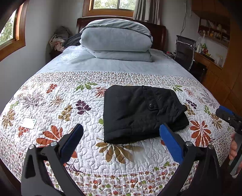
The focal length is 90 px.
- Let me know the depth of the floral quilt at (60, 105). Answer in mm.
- That's 403 millimeters.
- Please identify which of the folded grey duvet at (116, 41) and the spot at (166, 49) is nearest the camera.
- It's the folded grey duvet at (116, 41).
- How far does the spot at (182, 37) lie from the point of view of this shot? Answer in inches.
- The spot at (182, 37) sits about 40.1 inches away.
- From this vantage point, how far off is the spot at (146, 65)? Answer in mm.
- Approximately 894 millimeters.
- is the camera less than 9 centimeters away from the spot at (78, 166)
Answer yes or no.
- No
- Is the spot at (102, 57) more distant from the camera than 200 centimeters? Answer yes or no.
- No
